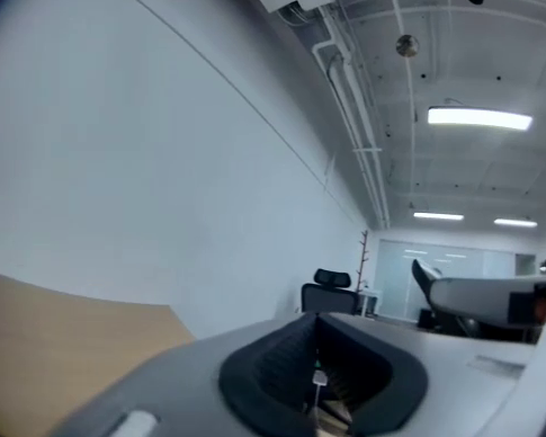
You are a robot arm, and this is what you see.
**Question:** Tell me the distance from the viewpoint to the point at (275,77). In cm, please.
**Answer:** 128 centimetres

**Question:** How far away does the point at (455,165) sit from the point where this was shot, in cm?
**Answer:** 197 centimetres

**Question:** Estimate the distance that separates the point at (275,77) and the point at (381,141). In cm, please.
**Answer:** 207 centimetres

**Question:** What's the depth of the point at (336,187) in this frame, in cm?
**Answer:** 225 centimetres

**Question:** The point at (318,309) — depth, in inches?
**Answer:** 48 inches

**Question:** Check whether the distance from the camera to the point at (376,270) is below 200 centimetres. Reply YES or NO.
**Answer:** NO

